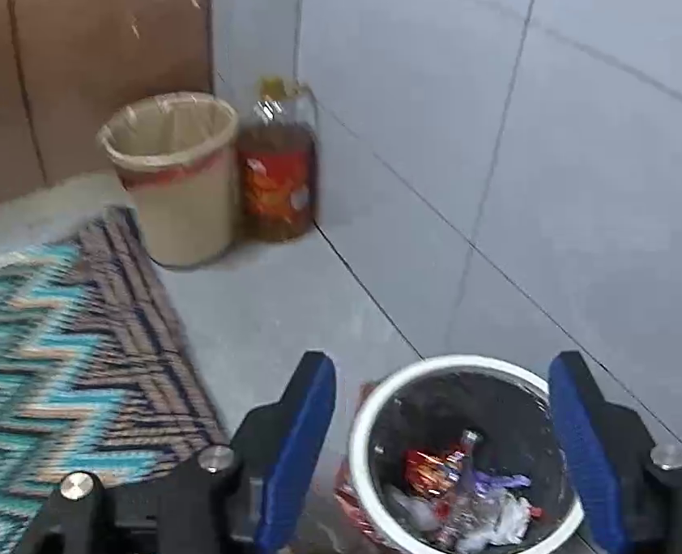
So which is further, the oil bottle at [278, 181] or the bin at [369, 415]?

the oil bottle

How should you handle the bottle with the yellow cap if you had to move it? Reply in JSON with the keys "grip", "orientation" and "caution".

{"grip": "firm but gentle, around the body or by the handle", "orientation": "upright", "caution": "check the cap is closed and move slowly to avoid spills"}

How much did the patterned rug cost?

Can't tell from the photo.

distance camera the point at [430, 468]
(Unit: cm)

56.7cm

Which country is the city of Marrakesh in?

Morocco

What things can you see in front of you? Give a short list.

Two bins, a bottle, a patterned rug, wrappers, a tiled wall

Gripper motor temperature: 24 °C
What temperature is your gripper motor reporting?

24 °C

